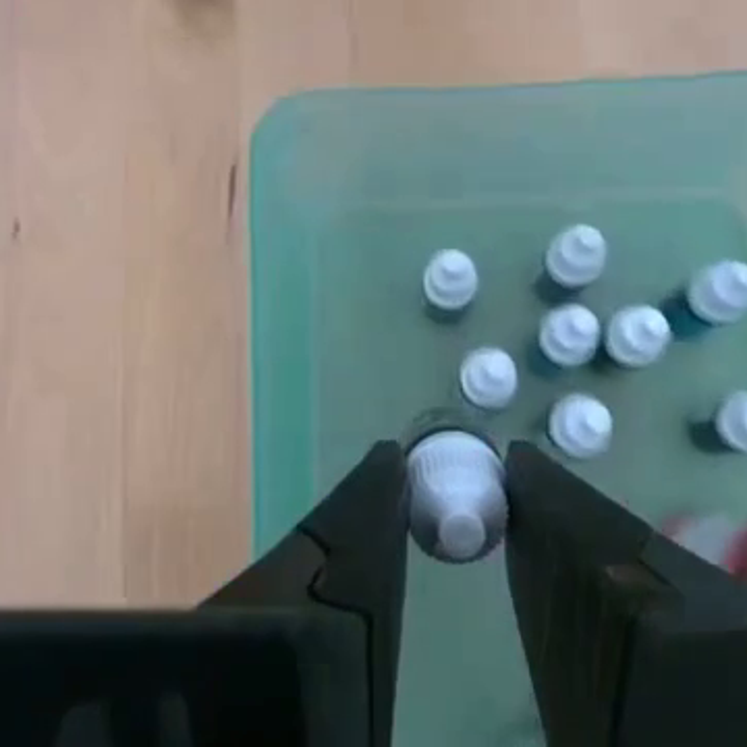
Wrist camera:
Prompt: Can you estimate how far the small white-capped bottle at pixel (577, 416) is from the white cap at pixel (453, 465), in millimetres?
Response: 118 millimetres

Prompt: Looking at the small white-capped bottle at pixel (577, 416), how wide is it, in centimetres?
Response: 1.9 centimetres

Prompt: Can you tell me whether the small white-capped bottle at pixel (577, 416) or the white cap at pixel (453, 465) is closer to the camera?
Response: the white cap

